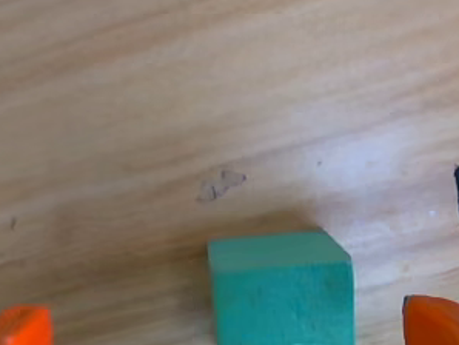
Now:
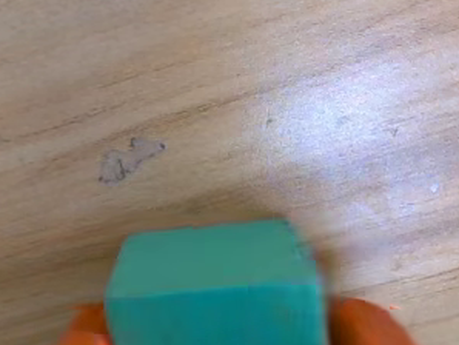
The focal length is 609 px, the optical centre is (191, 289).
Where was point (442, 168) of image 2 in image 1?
[437, 199]
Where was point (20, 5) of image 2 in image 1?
[154, 78]
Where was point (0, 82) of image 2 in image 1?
[134, 129]
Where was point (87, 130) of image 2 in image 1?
[192, 164]
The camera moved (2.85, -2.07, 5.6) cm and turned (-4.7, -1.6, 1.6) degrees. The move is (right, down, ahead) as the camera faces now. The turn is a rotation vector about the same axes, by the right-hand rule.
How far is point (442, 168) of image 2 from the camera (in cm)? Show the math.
Match in image 1: (437, 199)
Lens distortion: small
Corrected for the turn = (437, 199) rotated by (4.7, 1.6, -1.6) degrees = (458, 138)
Parallax in y = 138 - 168 = -30 px
Pixels from centre = 138 - 289 = -151 px
Depth = (focal length × move down - pixels from centre × move ahead) / parallax = (609 × (-2.07) - (-151) × 5.6) / (-30) = (-1260.63 - (-845.6)) / (-30) = -415.03 / (-30) = 13.8 cm
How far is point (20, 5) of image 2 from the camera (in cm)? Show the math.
Match in image 1: (154, 78)
Lens distortion: small
Corrected for the turn = (154, 78) rotated by (4.7, 1.6, -1.6) degrees = (163, 22)
Parallax in x = 163 - 20 = 143 px
Pixels from centre = 163 - 191 = -28 px
Depth = (focal length × move right - pixels from centre × move ahead) / parallax = (609 × 2.85 - (-28) × 5.6) / 143 = (1735.65 - (-156.8)) / 143 = 1892.45 / 143 = 13.2 cm
